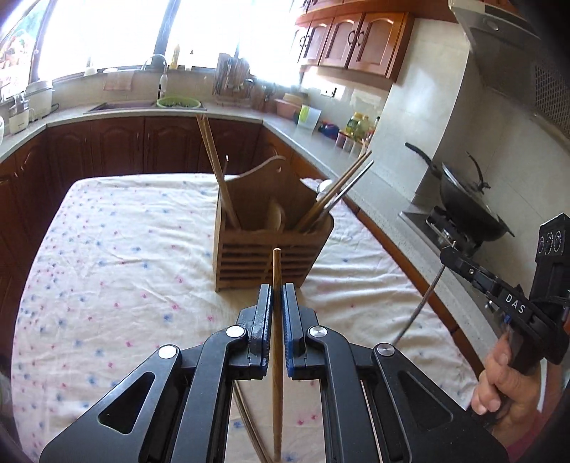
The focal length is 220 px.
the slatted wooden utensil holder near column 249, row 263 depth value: 29 cm.
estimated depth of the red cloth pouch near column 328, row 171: No red cloth pouch in view.
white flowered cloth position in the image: column 124, row 249
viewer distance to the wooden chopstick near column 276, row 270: 13 cm.
